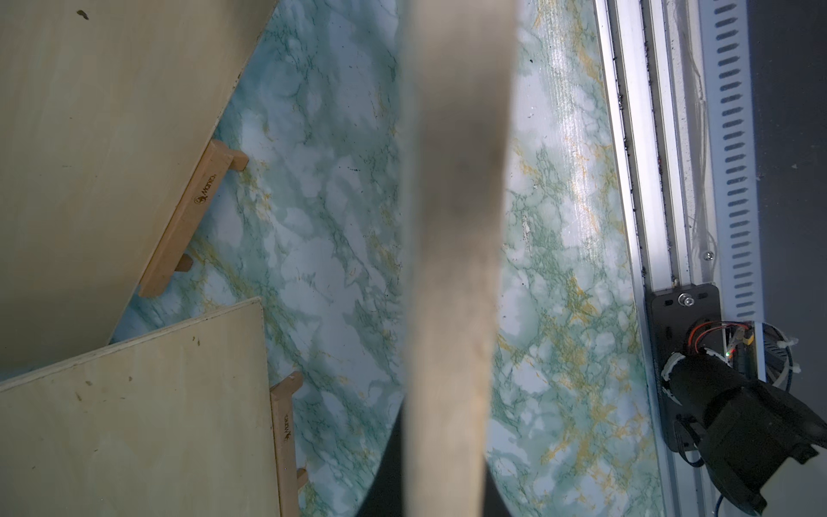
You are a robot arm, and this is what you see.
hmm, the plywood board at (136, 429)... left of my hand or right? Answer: left
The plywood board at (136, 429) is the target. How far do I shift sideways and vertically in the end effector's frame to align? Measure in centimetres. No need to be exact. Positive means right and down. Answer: (-22, 13)
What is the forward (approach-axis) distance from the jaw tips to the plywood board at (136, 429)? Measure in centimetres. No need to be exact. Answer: 7
